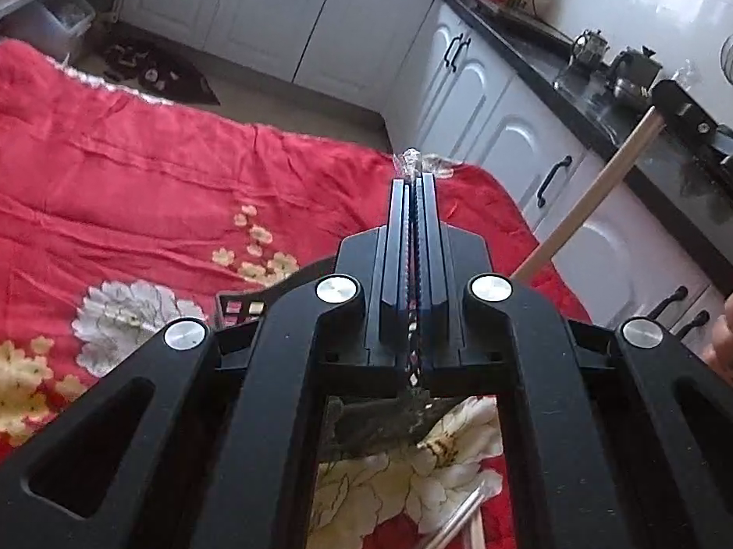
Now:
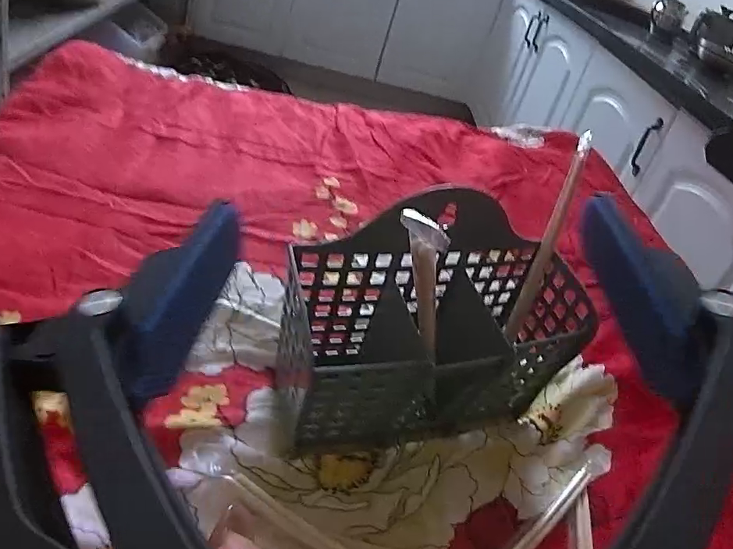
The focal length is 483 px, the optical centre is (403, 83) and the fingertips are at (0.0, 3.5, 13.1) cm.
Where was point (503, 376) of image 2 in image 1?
[403, 410]
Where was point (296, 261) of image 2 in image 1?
[221, 307]
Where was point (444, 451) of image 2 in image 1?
[352, 472]
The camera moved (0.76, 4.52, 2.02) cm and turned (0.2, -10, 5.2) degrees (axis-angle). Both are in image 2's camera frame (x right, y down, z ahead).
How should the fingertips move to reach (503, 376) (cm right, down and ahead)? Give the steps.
In image 1: (403, 410)
Lens distortion: too large to triangulate
Depth by eye ≈ 23.9 cm
Right of the camera ≈ 5.8 cm
Down from the camera ≈ 17.1 cm
From the fingertips = (right, down, depth) - fingertips = (5.8, 17.1, 23.9) - (0.0, 3.5, 13.1) = (5.8, 13.6, 10.8) cm
Would closing now pinch that exact spot? no
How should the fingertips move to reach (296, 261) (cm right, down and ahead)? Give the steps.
In image 1: (221, 307)
Lens distortion: too large to triangulate
Depth by eye ≈ 23.2 cm
Right of the camera ≈ -5.5 cm
Down from the camera ≈ 9.2 cm
From the fingertips = (right, down, depth) - fingertips = (-5.5, 9.2, 23.2) - (0.0, 3.5, 13.1) = (-5.5, 5.7, 10.1) cm
Would closing now pinch that exact spot? no
